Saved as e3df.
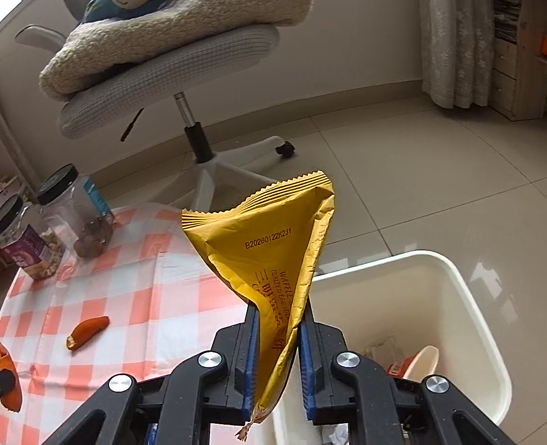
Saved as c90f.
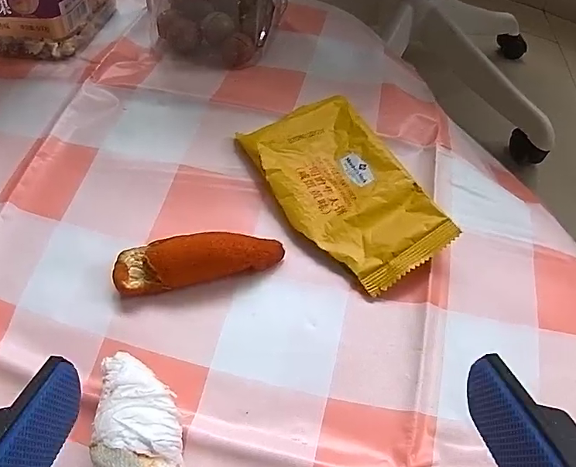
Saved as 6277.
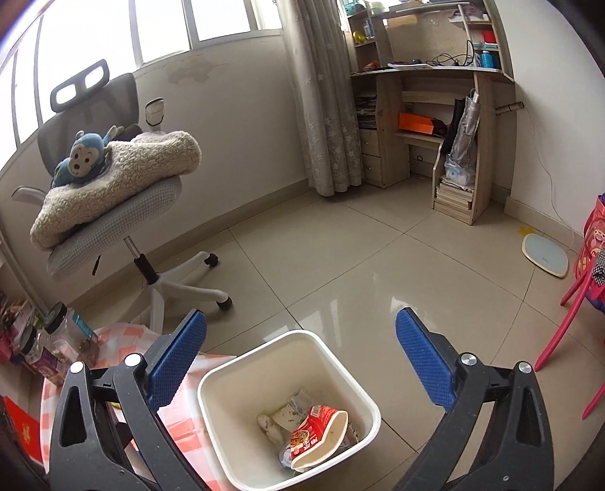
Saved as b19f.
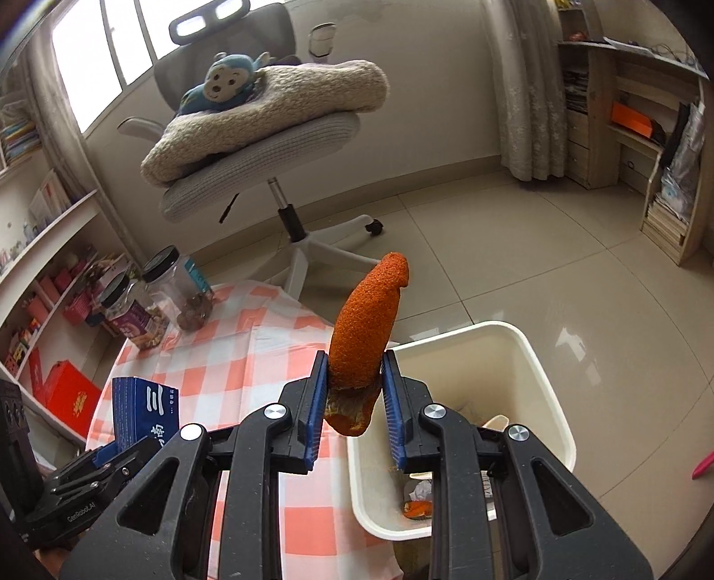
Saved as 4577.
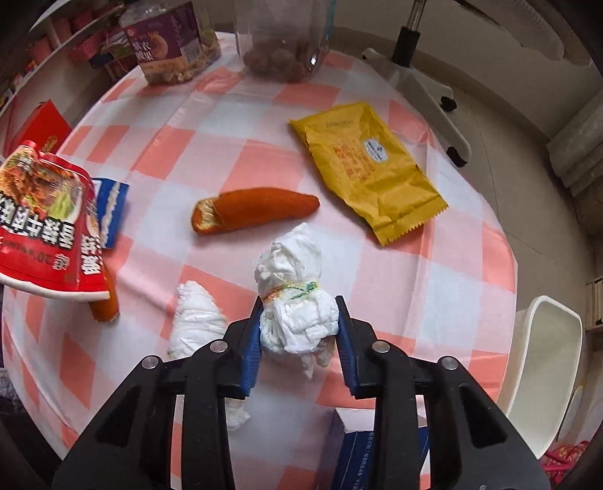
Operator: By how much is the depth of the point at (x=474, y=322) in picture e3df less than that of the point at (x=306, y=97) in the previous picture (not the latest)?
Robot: 18 centimetres.
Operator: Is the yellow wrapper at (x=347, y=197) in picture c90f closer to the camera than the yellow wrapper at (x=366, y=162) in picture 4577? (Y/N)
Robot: N.
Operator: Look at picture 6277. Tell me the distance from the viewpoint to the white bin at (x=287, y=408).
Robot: 42 centimetres.
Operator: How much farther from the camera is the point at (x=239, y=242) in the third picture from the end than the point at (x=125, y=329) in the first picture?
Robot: 83 centimetres.
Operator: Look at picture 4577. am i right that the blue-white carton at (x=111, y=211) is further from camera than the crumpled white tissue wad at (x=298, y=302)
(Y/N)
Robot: Y.
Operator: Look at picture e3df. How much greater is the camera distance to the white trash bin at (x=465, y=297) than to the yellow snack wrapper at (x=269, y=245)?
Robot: 14 centimetres.
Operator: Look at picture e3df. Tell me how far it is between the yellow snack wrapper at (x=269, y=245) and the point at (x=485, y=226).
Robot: 75 centimetres.
